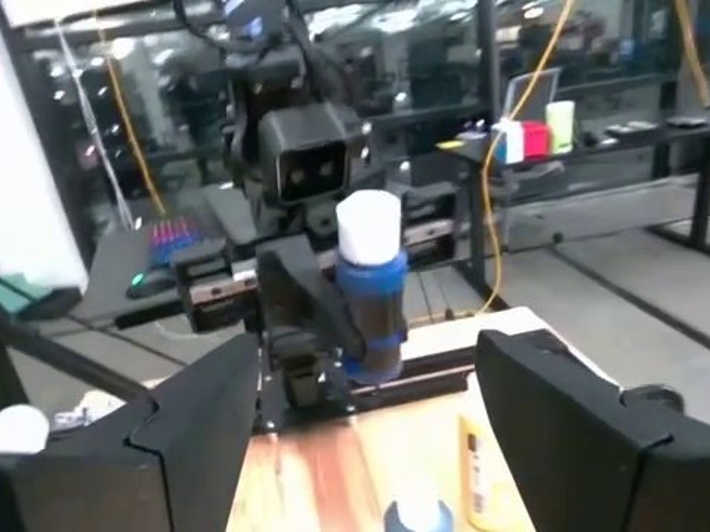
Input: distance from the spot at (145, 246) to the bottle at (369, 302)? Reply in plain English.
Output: The distance is about 108.1 centimetres.
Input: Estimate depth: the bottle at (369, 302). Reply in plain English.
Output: Looks like 23.0 centimetres.
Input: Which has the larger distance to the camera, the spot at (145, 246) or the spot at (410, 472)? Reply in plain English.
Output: The spot at (145, 246) is more distant.
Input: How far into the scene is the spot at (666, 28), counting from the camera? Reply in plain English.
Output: 382.6 centimetres or so.
